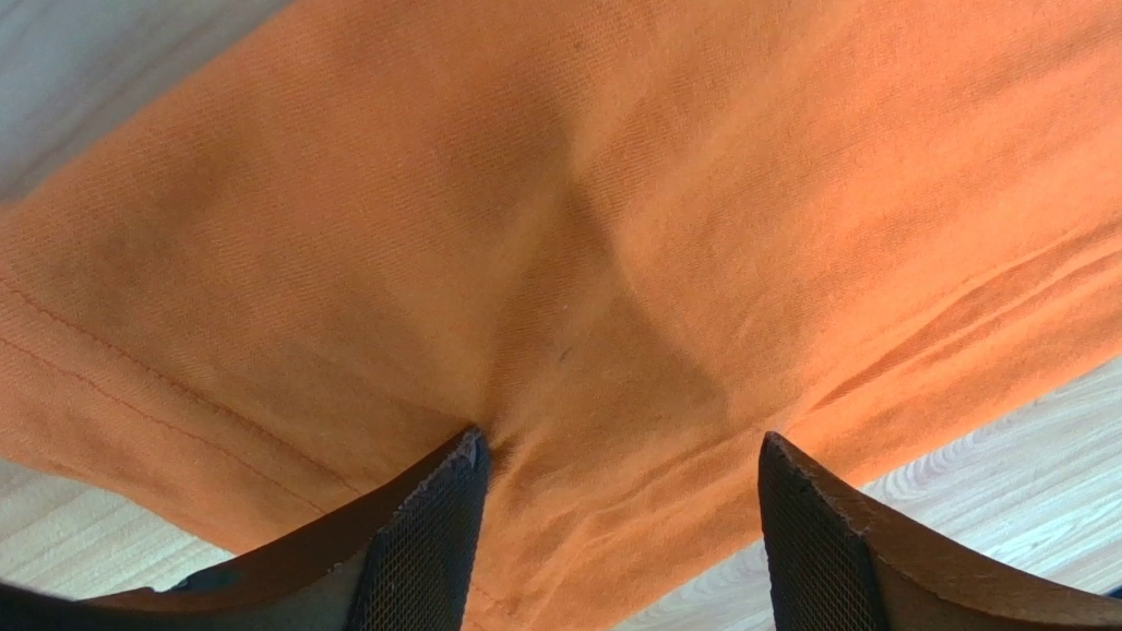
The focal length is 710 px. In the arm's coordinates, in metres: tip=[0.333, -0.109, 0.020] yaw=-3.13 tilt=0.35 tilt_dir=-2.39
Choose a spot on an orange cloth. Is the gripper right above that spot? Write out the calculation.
Orange cloth: pixel (635, 210)
Where the gripper would land: (614, 433)
Gap right in the picture ≈ 0.004 m
Gap up in the picture ≈ 0.051 m
Picture right, in the arm's axes = (cos(yaw), sin(yaw)) = (cos(-3.13), sin(-3.13)) = (-1.000, -0.012)
Picture up, in the arm's axes = (-sin(yaw), cos(yaw)) = (0.012, -1.000)
Move = gap right * picture right + gap up * picture up = 0.004 * (-1.000, -0.012) + 0.051 * (0.012, -1.000) = (-0.003, -0.051) m
Target = tip + move = (0.333, -0.109) + (-0.003, -0.051) = (0.330, -0.160) m
Length of the move = sqrt((-0.003)^2 + (-0.051)^2) = 0.051 m
Lined up (within 0.02 m)? 0.051 >= 0.02, so no
